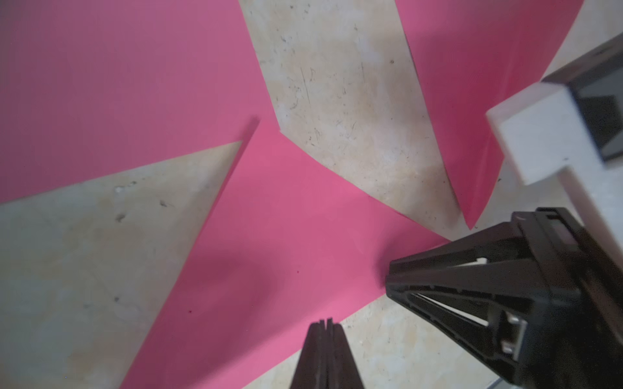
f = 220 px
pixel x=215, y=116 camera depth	12.5 cm
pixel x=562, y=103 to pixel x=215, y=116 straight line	15.1 cm
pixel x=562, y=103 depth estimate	7.3 cm
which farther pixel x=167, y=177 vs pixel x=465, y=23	pixel x=465, y=23
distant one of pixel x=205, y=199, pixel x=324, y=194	pixel x=324, y=194
